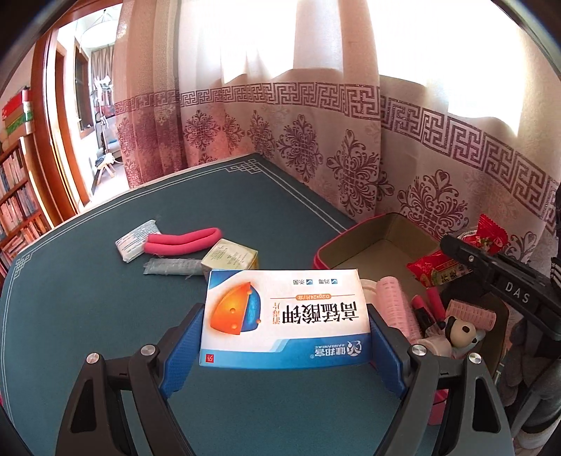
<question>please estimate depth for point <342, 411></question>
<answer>About 15.5 cm.</answer>
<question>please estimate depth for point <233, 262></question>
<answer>About 22.4 cm.</answer>
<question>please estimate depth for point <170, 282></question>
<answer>About 25.0 cm.</answer>
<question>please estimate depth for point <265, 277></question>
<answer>About 11.4 cm.</answer>
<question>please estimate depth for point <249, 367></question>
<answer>About 8.7 cm.</answer>
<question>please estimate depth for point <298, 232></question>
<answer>About 33.3 cm.</answer>
